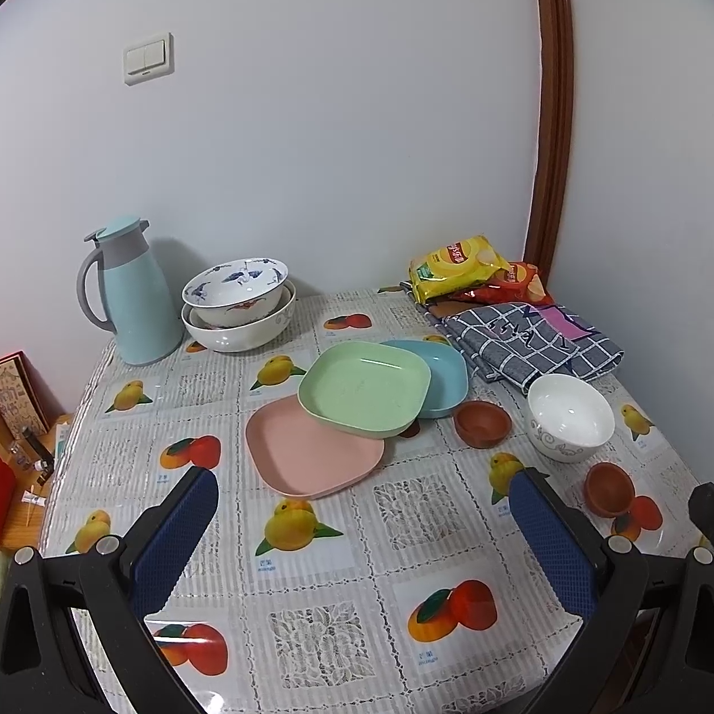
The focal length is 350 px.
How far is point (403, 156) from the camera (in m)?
0.572
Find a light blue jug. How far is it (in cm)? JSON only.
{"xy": [141, 312], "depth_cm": 47.2}
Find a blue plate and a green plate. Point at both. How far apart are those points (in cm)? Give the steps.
Blue plate: pixel (447, 392), depth ≈ 45.7 cm
Green plate: pixel (368, 389), depth ≈ 42.7 cm
Difference across the image ≈ 10.6 cm
Depth difference = 45.7 - 42.7 = 3.0 cm
Distance = √(difference across the image² + depth difference²) = √(10.6² + 3.0²) = 11.0 cm
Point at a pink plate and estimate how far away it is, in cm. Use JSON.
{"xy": [301, 456], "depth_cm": 38.2}
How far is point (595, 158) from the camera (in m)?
0.504
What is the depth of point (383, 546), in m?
0.304
